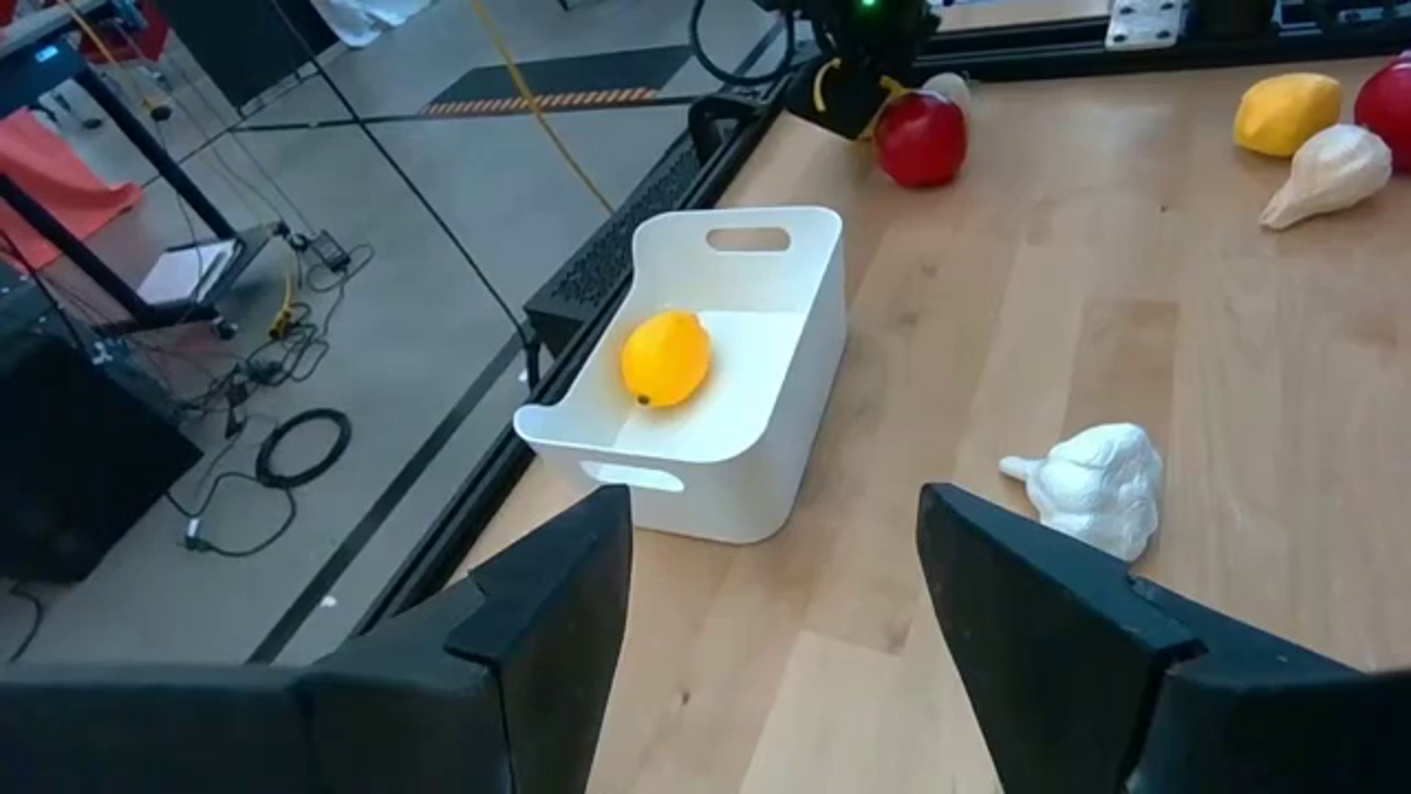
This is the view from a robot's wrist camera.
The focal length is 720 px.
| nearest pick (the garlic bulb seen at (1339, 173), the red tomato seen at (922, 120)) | The garlic bulb |
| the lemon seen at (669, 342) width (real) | 5.3 centimetres |
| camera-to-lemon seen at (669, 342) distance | 43.3 centimetres |
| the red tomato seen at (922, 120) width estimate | 6.6 centimetres |
